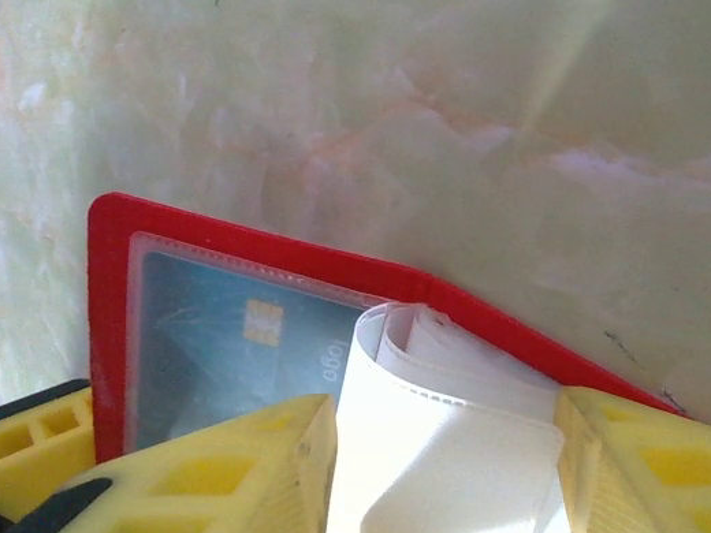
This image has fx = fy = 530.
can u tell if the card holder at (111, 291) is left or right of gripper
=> left
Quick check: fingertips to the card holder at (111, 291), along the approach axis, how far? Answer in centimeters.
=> about 3.9 centimeters
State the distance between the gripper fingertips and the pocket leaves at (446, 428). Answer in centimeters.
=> about 0.5 centimeters
